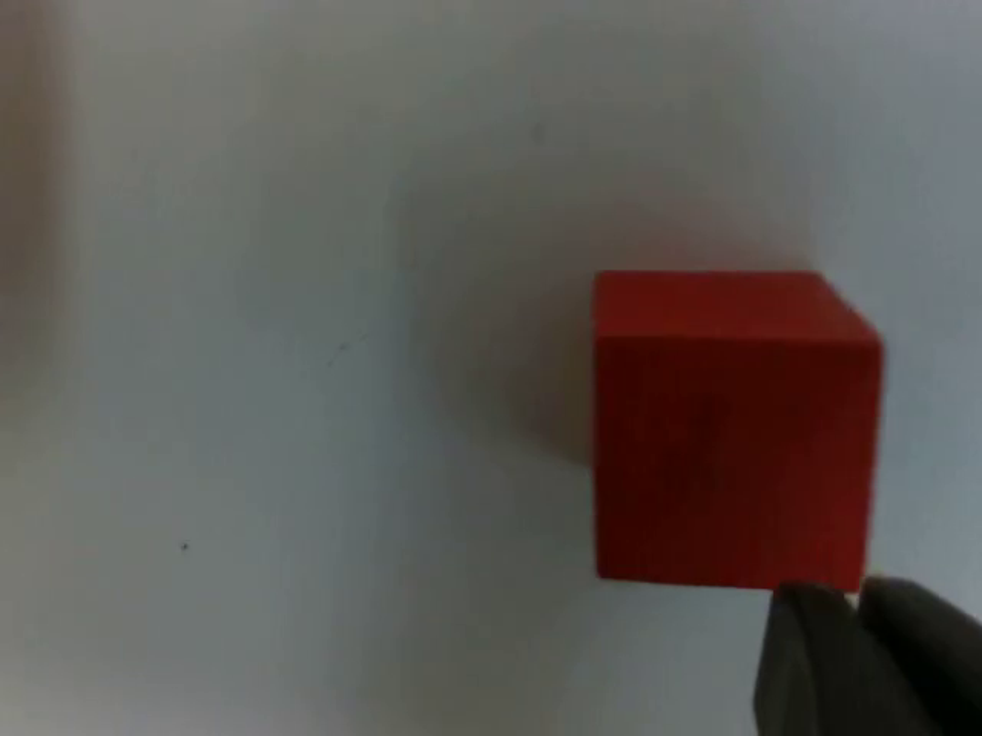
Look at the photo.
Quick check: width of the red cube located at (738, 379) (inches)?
1.9 inches
